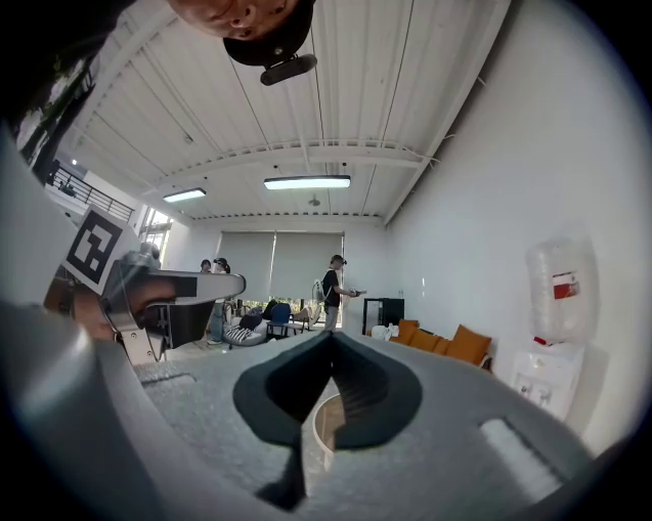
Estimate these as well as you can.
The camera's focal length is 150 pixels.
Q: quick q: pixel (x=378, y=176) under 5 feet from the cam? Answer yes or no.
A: no
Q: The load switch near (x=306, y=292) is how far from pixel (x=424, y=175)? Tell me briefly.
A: I can't see the load switch here.
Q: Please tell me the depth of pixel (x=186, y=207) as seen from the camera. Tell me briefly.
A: Pixel (x=186, y=207) appears at a camera distance of 11.5 feet.
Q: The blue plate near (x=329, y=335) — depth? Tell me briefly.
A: I can't spot any blue plate.
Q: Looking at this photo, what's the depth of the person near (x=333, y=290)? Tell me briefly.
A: The camera sees the person near (x=333, y=290) at a depth of 8.7 feet.
